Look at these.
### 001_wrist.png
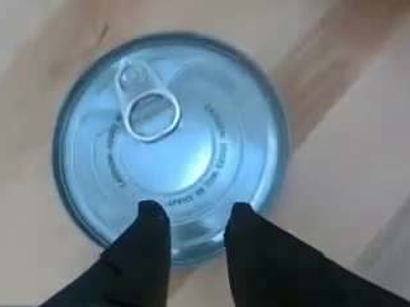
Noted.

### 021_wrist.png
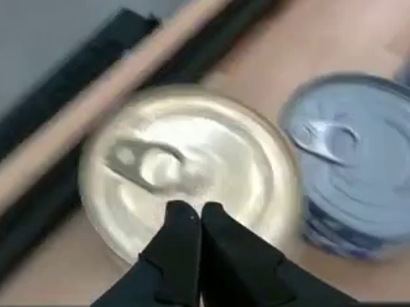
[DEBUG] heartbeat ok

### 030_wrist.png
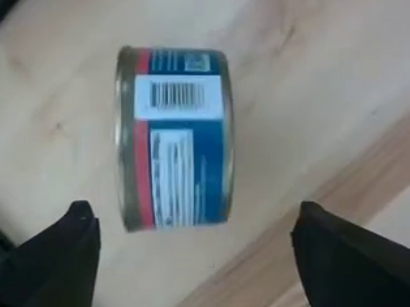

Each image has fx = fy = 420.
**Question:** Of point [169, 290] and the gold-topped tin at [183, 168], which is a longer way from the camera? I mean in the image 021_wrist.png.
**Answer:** gold-topped tin at [183, 168]

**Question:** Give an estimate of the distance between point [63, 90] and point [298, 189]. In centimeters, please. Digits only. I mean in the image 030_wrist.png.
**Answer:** 15.0

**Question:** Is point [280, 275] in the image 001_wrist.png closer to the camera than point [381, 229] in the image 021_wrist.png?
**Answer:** Yes.

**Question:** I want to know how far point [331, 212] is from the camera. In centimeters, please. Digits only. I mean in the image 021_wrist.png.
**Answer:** 18.3

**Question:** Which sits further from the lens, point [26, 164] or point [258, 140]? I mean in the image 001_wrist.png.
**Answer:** point [26, 164]

